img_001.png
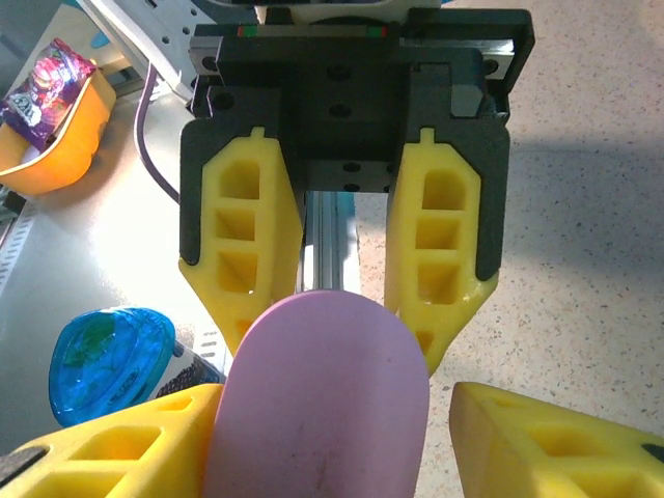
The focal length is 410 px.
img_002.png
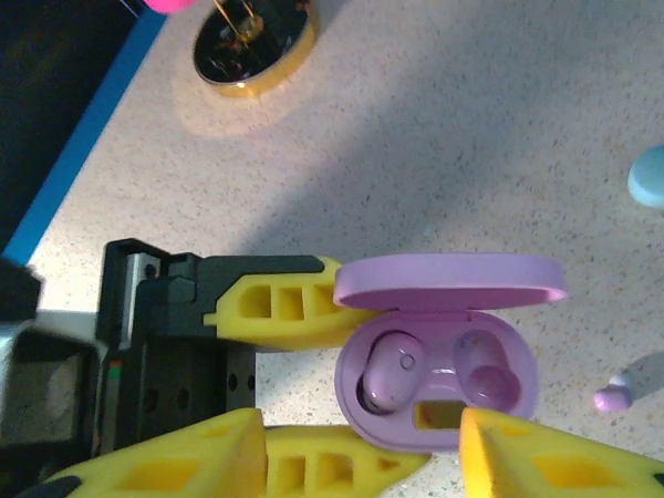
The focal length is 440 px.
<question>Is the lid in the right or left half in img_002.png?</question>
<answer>right</answer>
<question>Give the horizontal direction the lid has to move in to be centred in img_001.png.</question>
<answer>right</answer>
